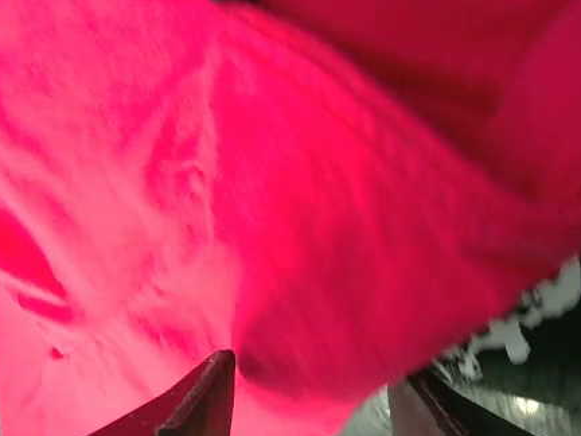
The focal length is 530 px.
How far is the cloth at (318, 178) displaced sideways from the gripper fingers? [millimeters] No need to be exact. right 2mm
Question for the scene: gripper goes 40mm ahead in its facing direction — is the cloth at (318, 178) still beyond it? no
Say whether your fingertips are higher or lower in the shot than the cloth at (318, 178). lower
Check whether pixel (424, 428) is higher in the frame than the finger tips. no
